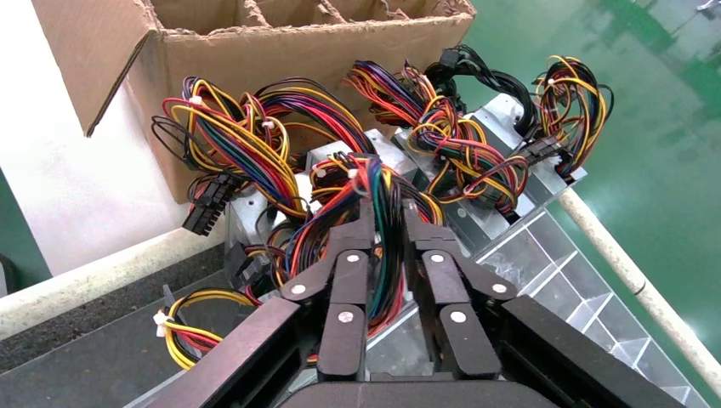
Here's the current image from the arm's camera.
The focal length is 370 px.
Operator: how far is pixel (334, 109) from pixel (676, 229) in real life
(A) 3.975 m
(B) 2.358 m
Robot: B
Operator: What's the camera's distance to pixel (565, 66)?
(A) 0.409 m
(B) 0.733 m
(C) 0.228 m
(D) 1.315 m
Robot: A
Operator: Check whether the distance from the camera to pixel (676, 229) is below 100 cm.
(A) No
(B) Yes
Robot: A
